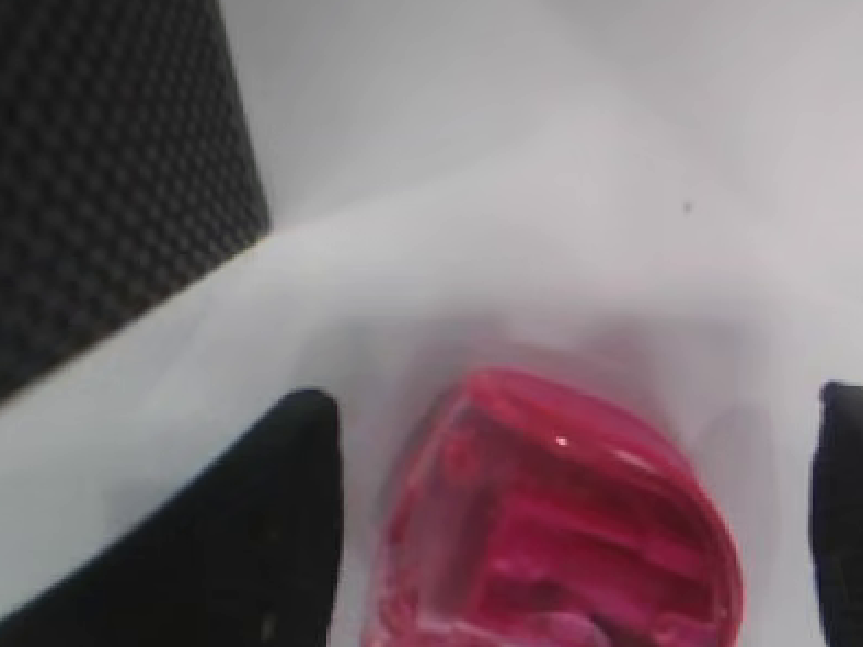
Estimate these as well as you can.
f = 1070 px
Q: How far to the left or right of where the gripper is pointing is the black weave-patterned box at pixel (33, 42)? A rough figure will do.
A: Left by 0.04 meters
